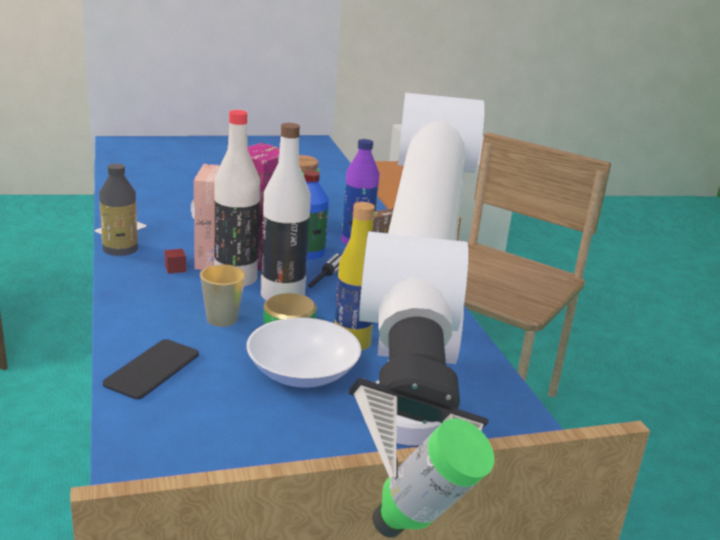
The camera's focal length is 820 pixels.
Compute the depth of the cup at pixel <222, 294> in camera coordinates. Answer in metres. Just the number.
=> 1.28
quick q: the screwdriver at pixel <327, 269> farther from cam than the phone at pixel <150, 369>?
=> yes
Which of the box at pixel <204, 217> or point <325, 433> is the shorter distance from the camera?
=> point <325, 433>
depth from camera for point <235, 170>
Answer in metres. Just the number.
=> 1.35
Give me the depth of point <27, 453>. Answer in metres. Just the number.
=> 2.37
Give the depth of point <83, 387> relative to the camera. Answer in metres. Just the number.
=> 2.68
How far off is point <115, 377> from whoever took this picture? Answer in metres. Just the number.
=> 1.15
